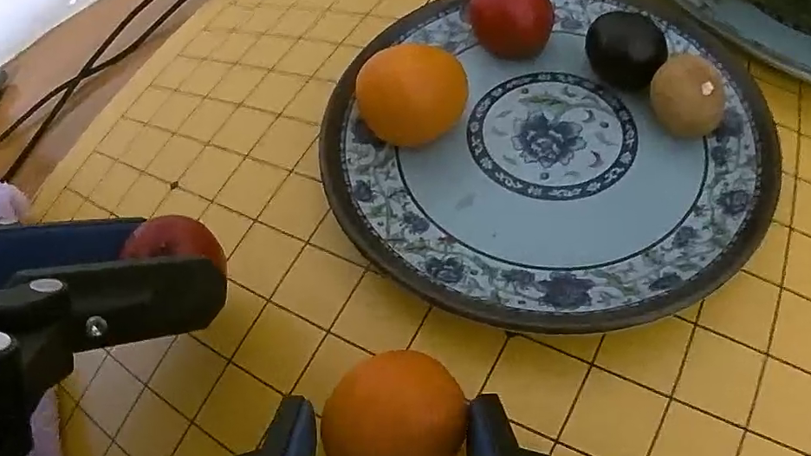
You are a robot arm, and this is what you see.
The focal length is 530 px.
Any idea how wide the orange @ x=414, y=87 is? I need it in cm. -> Roughly 3.4 cm
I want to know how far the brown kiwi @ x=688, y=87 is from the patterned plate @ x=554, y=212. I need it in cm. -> Roughly 5.7 cm
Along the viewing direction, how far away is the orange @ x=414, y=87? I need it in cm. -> Roughly 15.0 cm
